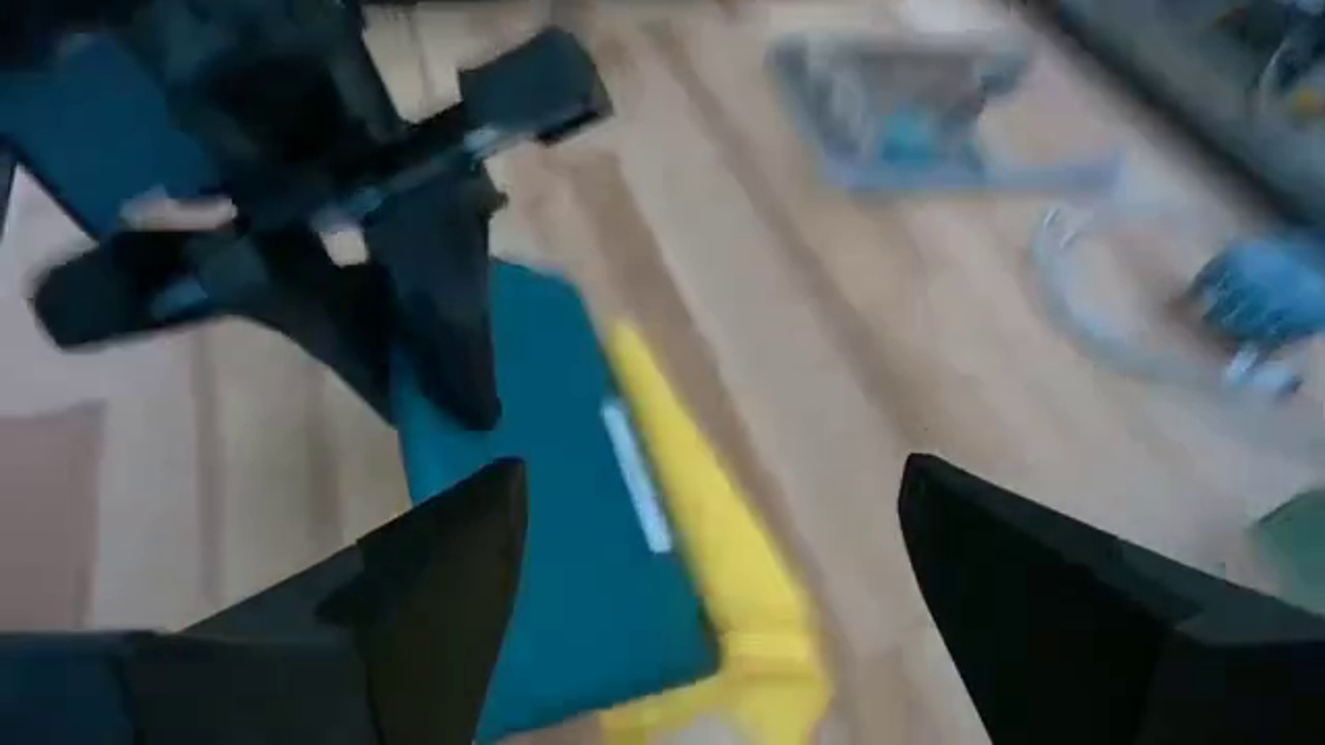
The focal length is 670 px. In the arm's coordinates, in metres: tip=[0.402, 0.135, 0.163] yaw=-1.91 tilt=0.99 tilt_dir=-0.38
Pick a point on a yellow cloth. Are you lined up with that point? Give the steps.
Yellow cloth: at (771, 690)
Where the gripper would land if it went straight down: (661, 682)
Error right in the image ~ 0.042 m
Error up in the image ~ 0.002 m
Image right, in the arm's axes = (cos(yaw), sin(yaw)) = (cos(-1.91), sin(-1.91)) = (-0.333, -0.943)
Image up, in the arm's axes = (-sin(yaw), cos(yaw)) = (0.943, -0.333)
Move = error right * image right + error up * image up = 0.042 * (-0.333, -0.943) + 0.002 * (0.943, -0.333) = (-0.012, -0.040) m
Target = tip + move = (0.402, 0.135) + (-0.012, -0.040) = (0.390, 0.095) m
Length of the move = sqrt((-0.012)**2 + (-0.040)**2) = 0.042 m
Lined up (within 0.02 m)? 0.042 >= 0.02, so no
